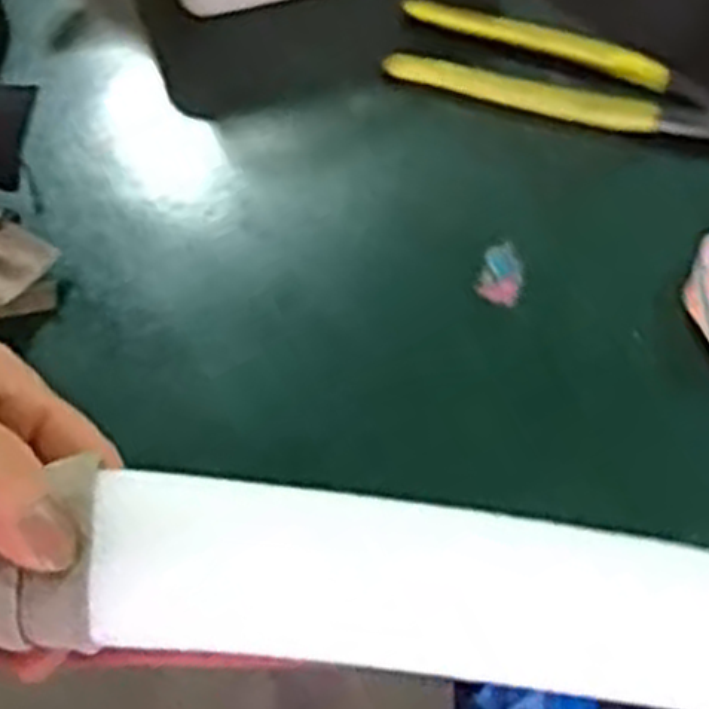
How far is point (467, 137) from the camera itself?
23.56 inches

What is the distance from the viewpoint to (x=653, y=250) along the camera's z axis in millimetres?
560

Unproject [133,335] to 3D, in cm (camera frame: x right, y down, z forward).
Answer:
(-10.3, -1.0, 55.0)

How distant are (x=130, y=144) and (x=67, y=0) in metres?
0.10

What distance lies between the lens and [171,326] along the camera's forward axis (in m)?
0.56

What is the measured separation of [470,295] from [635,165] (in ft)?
0.35

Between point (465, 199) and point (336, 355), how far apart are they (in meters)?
0.10

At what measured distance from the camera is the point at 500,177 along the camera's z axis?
0.59 meters

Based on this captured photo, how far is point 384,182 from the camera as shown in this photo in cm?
59.3

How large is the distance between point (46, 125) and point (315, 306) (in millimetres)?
163

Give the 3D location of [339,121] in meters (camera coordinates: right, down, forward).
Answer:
(-0.008, -0.123, 0.614)

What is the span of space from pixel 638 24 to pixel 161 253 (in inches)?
11.54

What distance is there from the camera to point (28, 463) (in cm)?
30.5

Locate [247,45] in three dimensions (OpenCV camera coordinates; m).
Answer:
(-0.058, -0.168, 0.630)

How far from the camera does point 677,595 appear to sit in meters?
0.34

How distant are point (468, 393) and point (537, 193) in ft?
0.38

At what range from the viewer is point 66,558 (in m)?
0.30

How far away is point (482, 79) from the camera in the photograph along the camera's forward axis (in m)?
0.60
